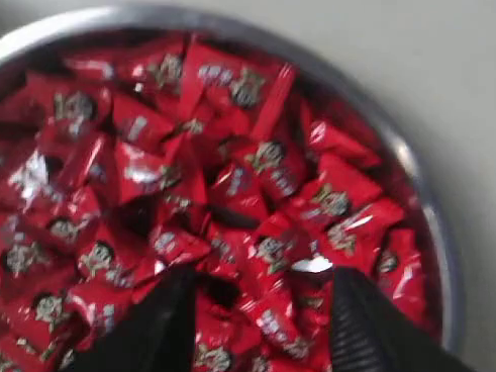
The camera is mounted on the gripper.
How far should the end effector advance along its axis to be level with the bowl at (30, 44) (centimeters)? Roughly 9.1 cm.
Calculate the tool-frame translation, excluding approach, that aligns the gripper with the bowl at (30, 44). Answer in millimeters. Shift 86 mm left and 50 mm up.
